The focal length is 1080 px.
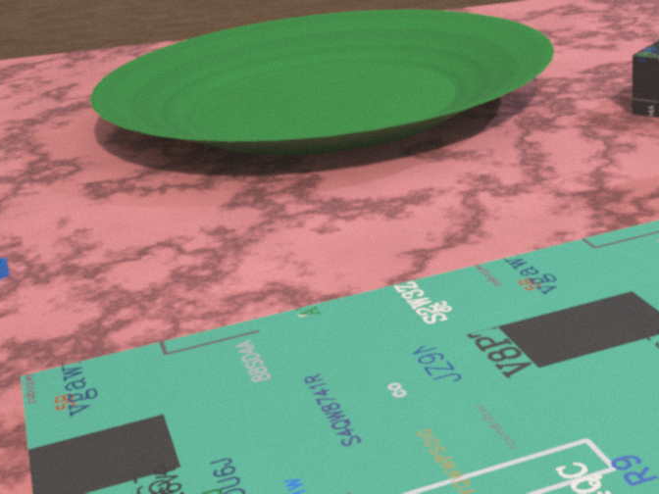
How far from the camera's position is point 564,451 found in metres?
0.247

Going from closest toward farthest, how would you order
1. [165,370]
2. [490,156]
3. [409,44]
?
[165,370]
[490,156]
[409,44]

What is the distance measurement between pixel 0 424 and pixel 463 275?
14.2 centimetres

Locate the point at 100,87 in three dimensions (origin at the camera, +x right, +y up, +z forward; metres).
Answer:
(-0.113, 0.079, 0.539)

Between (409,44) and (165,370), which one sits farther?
(409,44)

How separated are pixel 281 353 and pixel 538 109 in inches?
9.90

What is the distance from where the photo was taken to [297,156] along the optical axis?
48.4 centimetres

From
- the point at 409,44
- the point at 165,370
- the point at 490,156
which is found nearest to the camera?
the point at 165,370

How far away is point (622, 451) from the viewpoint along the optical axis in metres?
0.245

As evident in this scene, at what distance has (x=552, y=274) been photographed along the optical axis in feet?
1.078

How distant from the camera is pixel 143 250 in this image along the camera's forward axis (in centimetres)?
40.6

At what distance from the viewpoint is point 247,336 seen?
0.315 metres

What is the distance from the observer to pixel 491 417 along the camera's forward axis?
263mm

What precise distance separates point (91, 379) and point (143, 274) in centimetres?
8.8

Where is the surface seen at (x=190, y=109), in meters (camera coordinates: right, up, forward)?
(-0.070, 0.070, 0.549)

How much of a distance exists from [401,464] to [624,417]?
5.5 cm

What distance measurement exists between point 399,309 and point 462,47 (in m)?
0.291

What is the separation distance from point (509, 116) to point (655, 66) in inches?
2.76

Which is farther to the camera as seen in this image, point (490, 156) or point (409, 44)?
point (409, 44)

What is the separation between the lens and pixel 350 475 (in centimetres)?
24.8

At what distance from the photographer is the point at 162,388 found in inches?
11.55

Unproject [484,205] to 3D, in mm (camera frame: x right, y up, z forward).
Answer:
(59, 16, 410)
